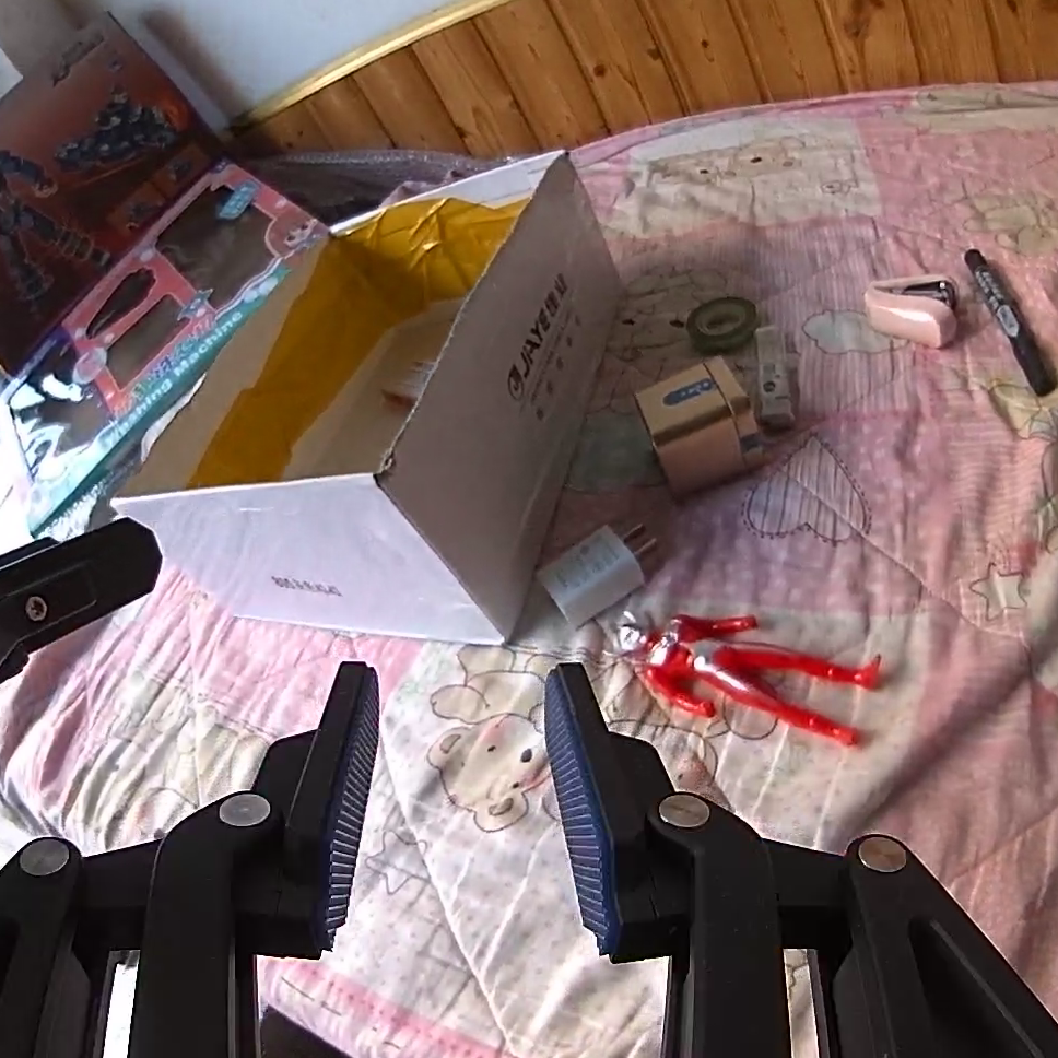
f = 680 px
Q: If motion from the tape roll's position to the pink stapler's position continued one more equal step, would it end up to the left or right of the pink stapler?
A: Right
Q: Tap the white charger on its left side, camera view. Does the white charger end up closer or farther, relative to the pink stapler?
A: Closer
Q: Turned a quarter turn clockwise, would the white shoebox sit above the tape roll in the picture?
A: Yes
Q: With y measured upward from the image's bottom edge, which of the white charger or the tape roll comes first when sorting by y ascending?
A: The white charger
